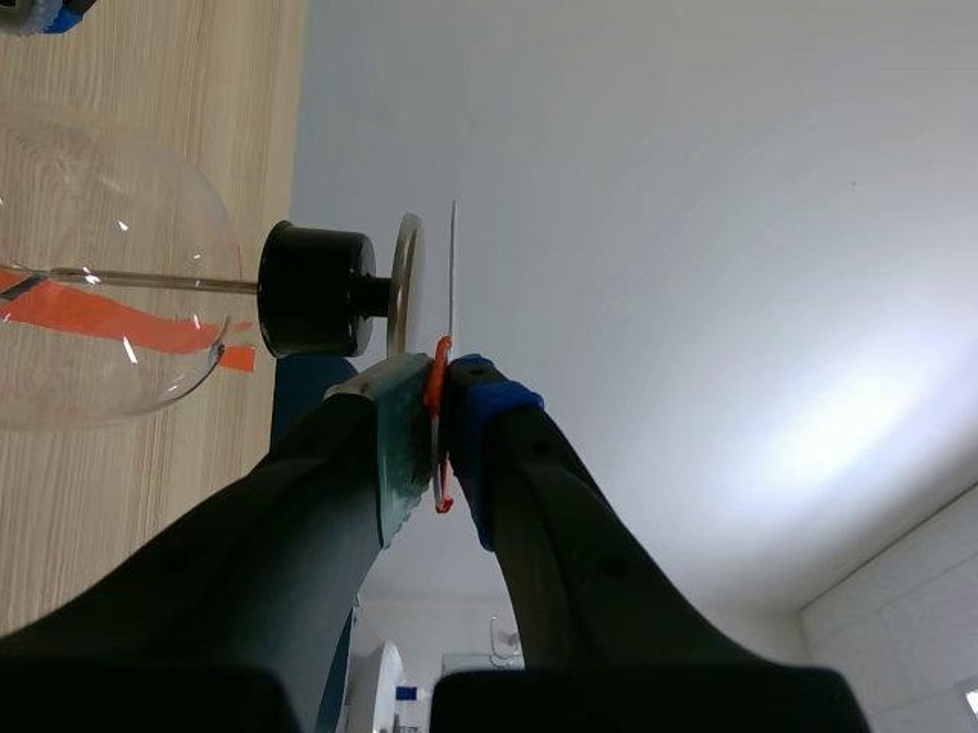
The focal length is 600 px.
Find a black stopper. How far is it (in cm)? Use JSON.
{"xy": [321, 293], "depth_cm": 16.3}
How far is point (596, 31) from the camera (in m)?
0.876
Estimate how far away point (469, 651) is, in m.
2.648
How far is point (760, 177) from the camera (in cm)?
106.3
